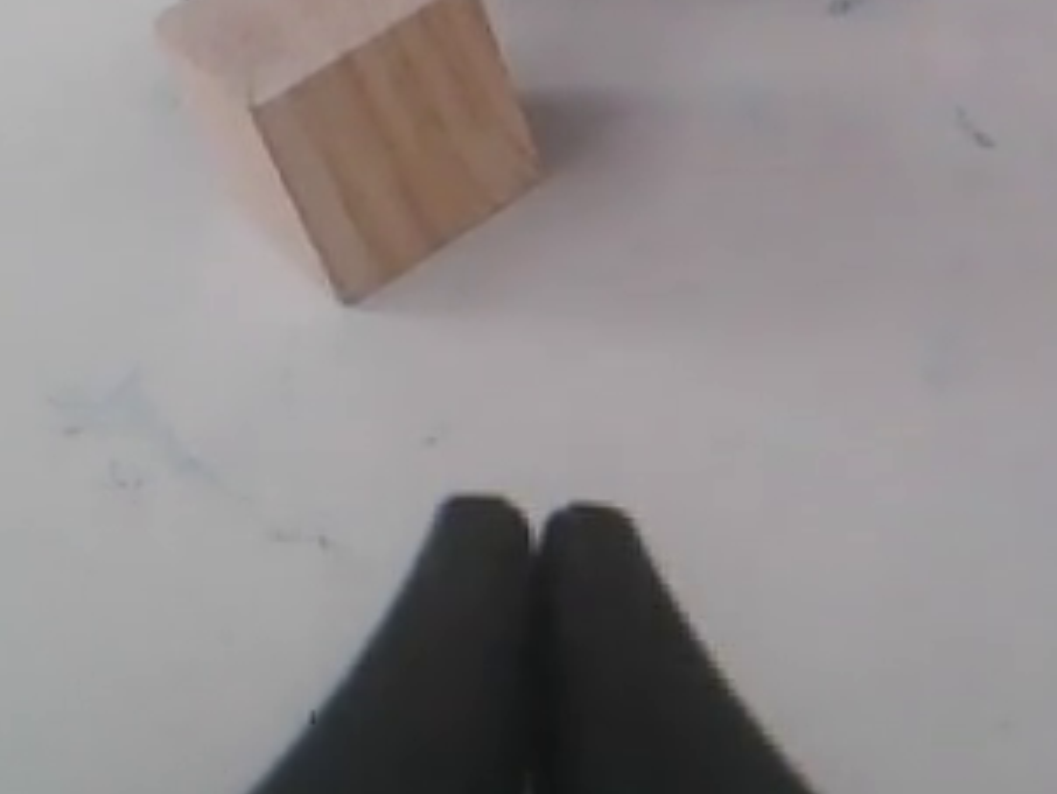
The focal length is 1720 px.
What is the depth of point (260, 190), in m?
0.406
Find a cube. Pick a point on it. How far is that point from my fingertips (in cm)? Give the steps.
Where the fingertips would meet: at (526, 632), depth: about 12.0 cm
Cube: at (348, 89), depth: about 38.0 cm
Forward = object depth - fingertip depth = 38.0 - 12.0 = 26.0 cm
Right of the fingertips: about -4.1 cm
Down from the fingertips: about -5.1 cm
Total distance = sqrt(forward^2 + right^2 + down^2) = sqrt(26.0^2 + (-4.1)^2 + (-5.1)^2) = 26.8 cm
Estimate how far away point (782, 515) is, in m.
0.322
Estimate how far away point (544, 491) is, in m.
0.343
